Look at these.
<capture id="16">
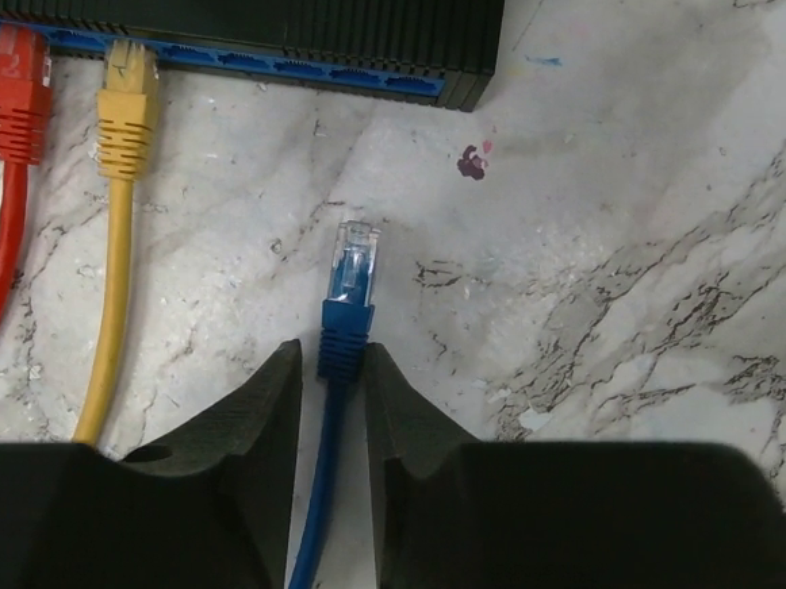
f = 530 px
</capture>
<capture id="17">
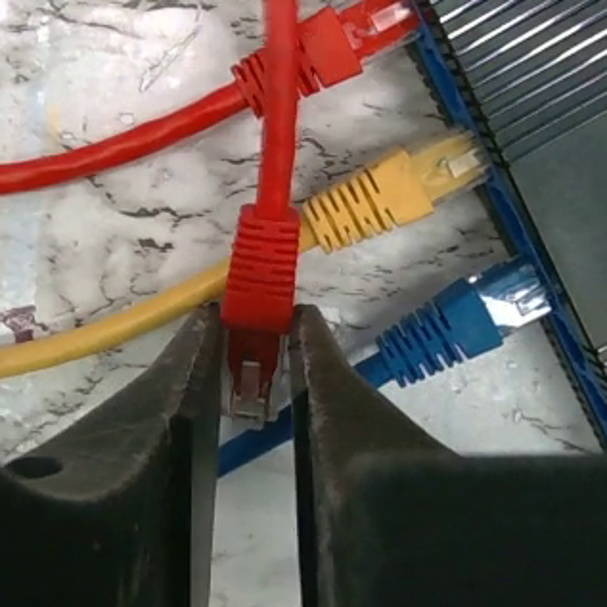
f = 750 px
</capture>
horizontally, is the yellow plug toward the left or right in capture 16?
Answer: Left.
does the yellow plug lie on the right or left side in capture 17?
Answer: Right.
